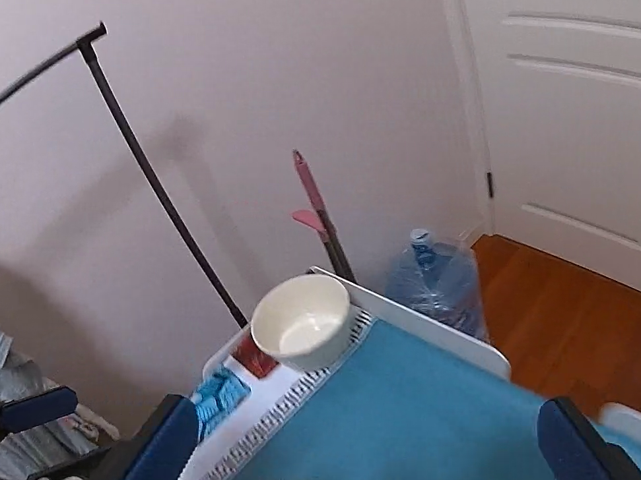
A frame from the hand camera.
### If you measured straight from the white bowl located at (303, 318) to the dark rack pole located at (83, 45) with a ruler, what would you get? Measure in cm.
43.2 centimeters

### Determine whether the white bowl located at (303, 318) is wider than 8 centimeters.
Yes

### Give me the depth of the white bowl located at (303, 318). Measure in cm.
42.2 centimeters

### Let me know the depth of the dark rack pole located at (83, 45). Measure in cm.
33.7 centimeters

